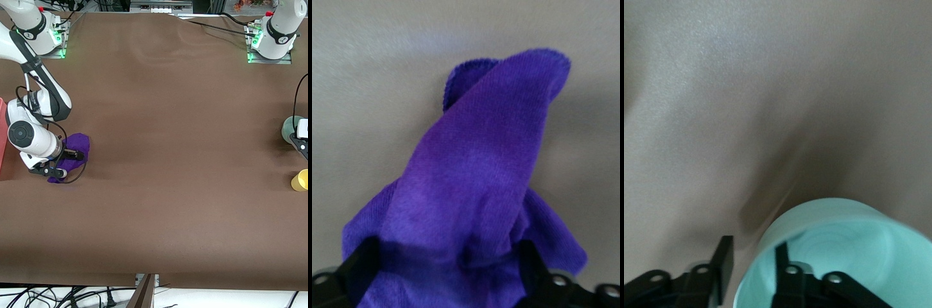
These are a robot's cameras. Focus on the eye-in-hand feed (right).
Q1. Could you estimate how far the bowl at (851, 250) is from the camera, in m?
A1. 0.161

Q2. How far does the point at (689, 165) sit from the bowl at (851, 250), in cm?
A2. 11.6

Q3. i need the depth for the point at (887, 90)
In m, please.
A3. 0.149

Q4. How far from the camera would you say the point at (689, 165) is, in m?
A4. 0.147

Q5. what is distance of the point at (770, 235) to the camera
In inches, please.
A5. 5.5

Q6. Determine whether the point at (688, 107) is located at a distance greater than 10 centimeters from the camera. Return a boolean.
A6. True

